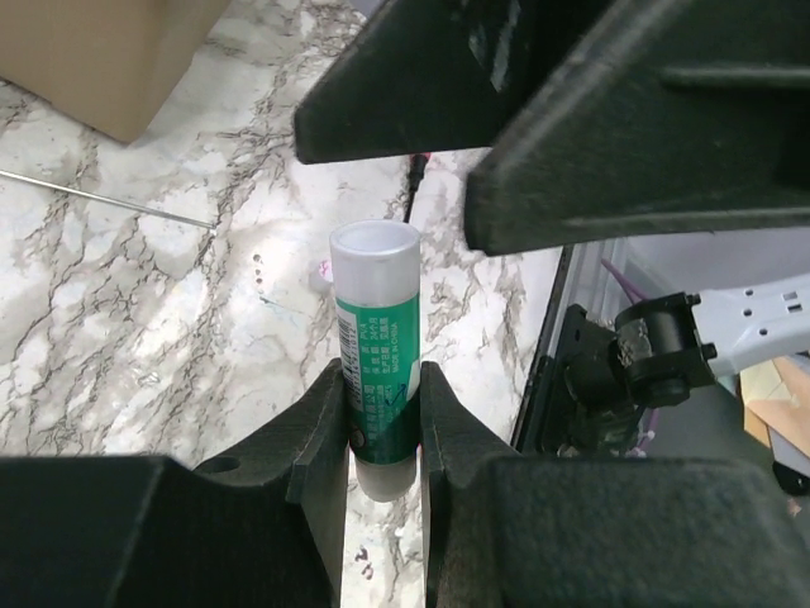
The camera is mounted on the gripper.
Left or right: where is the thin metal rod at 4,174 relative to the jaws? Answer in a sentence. Relative to the gripper, the thin metal rod at 4,174 is on the left.
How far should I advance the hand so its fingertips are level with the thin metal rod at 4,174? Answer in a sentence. The approach depth from the fingertips to the thin metal rod at 4,174 is about 18.5 cm.
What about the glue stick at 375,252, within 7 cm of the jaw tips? Yep.
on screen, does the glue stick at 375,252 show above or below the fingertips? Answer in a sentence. In the photo, the glue stick at 375,252 is above the fingertips.
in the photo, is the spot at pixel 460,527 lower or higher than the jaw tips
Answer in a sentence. The spot at pixel 460,527 is lower in the photo.
